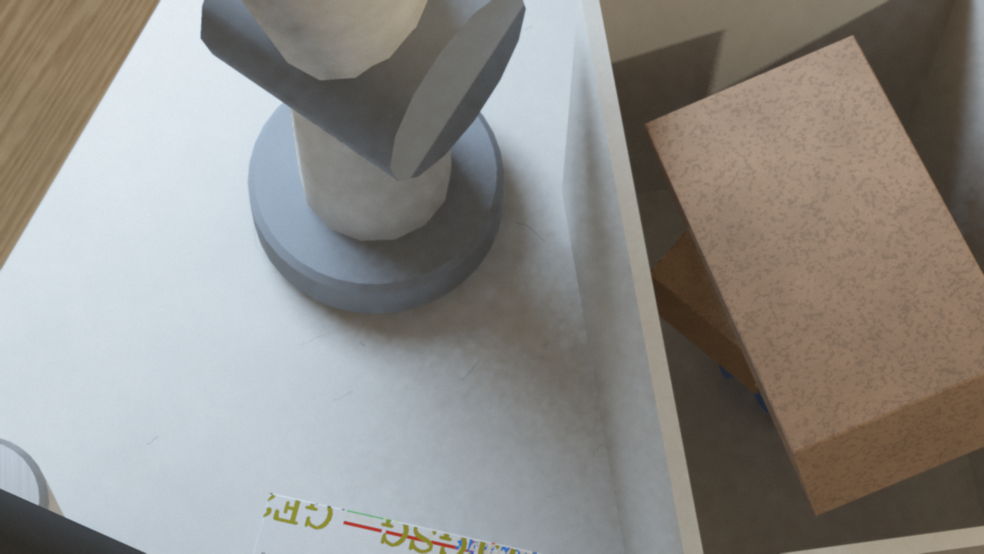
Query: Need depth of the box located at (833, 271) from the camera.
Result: roughly 40.3 inches
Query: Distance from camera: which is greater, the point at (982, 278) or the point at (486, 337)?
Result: the point at (486, 337)
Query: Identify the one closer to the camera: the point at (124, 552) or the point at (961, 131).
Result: the point at (124, 552)
